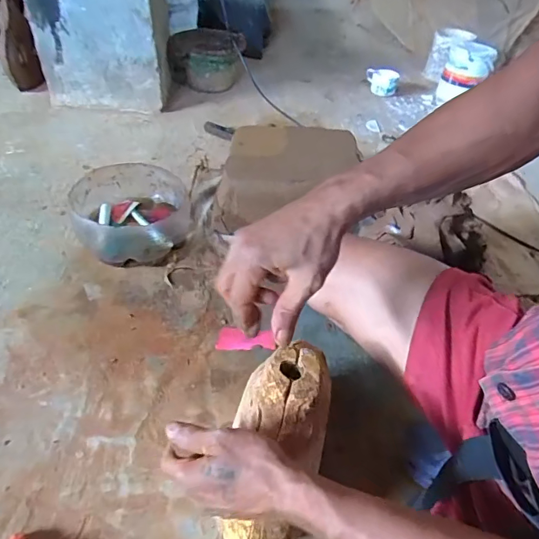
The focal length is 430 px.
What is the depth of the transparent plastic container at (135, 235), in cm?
95.1
